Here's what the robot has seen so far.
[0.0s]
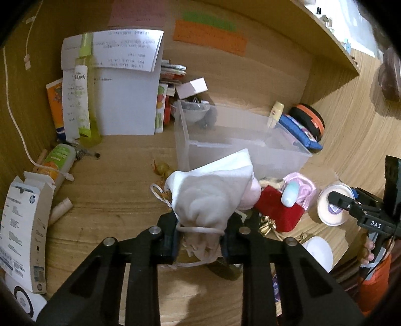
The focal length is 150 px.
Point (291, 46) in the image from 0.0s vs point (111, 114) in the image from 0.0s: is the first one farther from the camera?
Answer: yes
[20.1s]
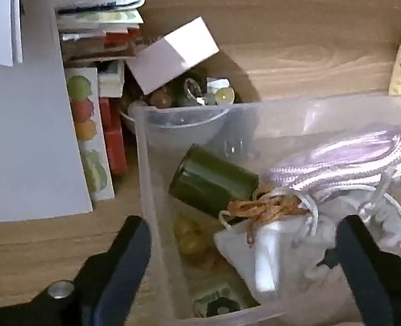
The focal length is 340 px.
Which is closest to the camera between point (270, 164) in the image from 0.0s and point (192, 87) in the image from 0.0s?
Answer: point (270, 164) in the image from 0.0s
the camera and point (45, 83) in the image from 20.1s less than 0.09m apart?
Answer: no
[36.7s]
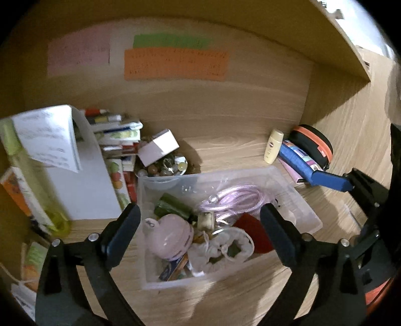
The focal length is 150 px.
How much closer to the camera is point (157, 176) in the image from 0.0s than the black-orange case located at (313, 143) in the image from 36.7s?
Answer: 0.108m
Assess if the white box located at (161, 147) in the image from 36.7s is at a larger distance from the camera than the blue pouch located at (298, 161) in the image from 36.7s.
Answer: no
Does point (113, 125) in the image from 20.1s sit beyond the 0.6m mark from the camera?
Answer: no
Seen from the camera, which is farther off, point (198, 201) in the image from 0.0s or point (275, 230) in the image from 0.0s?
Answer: point (275, 230) in the image from 0.0s
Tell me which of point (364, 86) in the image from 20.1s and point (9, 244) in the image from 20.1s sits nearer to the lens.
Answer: point (9, 244) in the image from 20.1s
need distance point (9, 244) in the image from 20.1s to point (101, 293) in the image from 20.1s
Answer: 0.195m
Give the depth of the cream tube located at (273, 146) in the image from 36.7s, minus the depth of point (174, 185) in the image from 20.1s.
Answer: 0.167m
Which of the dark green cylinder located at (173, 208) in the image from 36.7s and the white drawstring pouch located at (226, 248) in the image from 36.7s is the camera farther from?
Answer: the dark green cylinder
